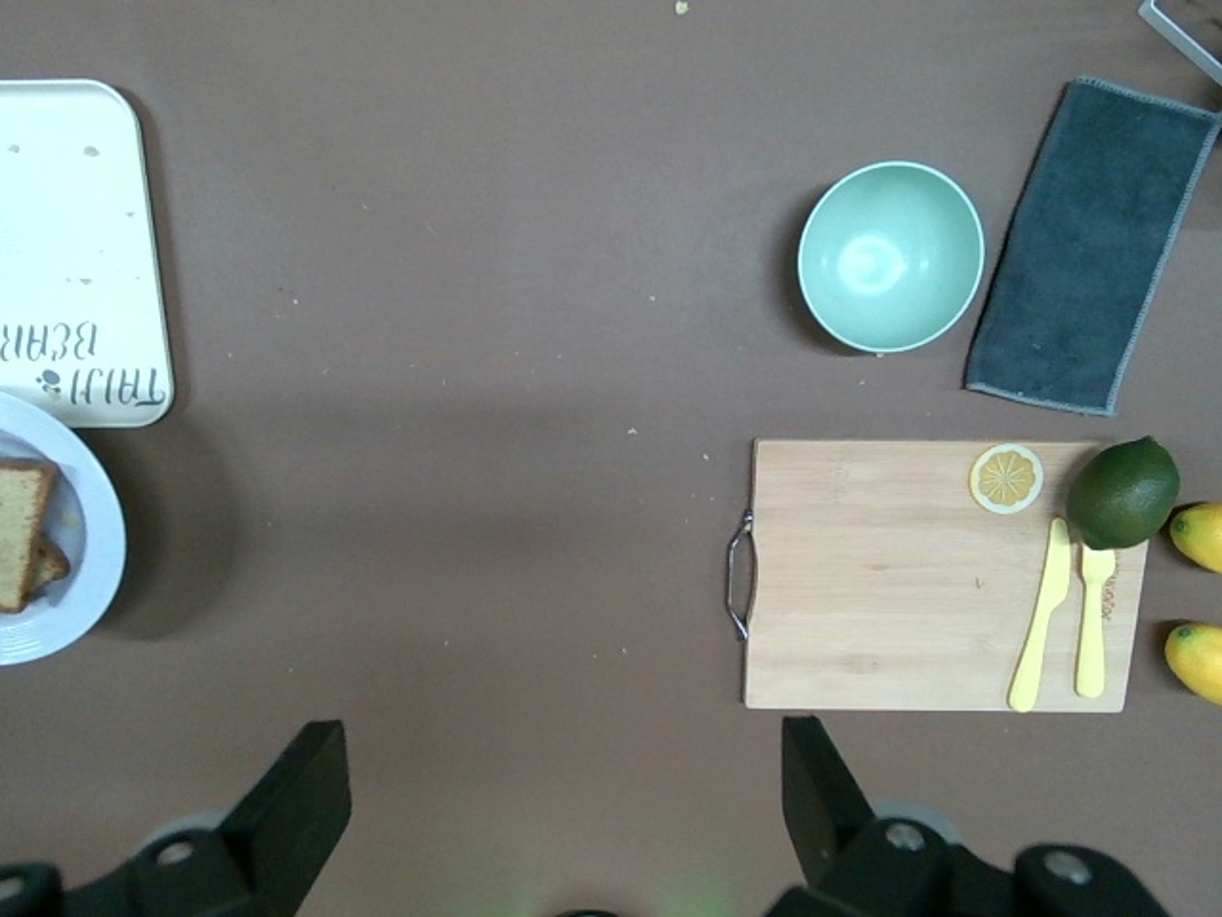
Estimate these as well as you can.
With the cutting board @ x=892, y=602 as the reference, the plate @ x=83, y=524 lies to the left in the picture.
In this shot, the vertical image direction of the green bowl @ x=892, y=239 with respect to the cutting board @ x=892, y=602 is up.
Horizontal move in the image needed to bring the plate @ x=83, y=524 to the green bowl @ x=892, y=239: right.
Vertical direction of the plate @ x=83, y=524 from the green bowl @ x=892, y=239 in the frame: down
